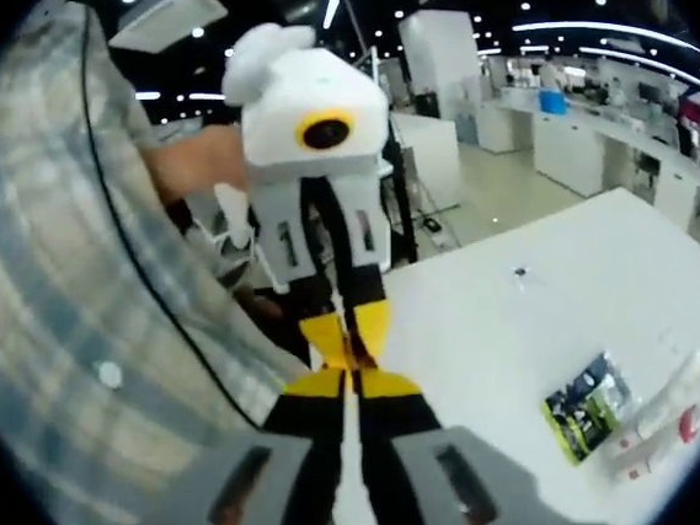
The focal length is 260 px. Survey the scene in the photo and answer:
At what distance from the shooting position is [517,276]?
0.41 m

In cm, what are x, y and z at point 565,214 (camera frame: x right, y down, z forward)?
(57.9, -12.3, 50.3)

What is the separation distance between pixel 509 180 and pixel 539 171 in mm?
441

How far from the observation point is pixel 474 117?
303.3cm

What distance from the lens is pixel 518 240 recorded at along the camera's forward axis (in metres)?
0.48

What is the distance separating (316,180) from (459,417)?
0.31 meters

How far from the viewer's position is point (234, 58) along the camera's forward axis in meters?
0.08

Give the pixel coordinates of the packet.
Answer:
[586, 405]

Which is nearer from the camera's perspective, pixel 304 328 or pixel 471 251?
pixel 304 328

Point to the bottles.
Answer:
(666,411)

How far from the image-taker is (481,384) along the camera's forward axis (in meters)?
0.28

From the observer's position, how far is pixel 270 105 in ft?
0.28

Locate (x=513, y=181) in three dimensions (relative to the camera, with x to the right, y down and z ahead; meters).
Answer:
(1.689, -0.825, 2.170)

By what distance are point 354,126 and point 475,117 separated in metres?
3.77

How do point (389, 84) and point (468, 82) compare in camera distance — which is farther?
point (389, 84)

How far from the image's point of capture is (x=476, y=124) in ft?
9.42

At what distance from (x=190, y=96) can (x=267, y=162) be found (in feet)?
19.23

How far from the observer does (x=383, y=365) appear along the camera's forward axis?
1.170 feet

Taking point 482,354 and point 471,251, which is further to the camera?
point 471,251
